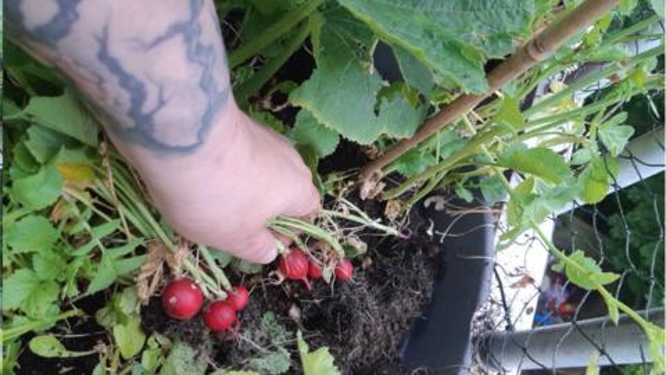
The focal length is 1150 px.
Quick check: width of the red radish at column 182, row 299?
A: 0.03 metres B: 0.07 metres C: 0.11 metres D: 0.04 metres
A
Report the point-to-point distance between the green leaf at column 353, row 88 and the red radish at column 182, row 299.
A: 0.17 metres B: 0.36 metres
A
